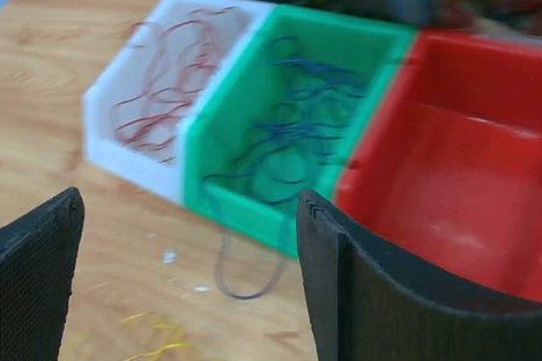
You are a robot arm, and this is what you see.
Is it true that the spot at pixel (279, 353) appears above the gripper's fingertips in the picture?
no

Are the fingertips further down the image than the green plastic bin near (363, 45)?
yes

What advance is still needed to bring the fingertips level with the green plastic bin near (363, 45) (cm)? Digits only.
22.4

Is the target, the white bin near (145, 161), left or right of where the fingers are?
left

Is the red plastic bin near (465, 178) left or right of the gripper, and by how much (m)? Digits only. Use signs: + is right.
0.191

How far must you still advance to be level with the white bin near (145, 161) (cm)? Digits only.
17.4

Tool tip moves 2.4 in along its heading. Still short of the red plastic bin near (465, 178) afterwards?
yes

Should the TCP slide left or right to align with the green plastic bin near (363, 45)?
right

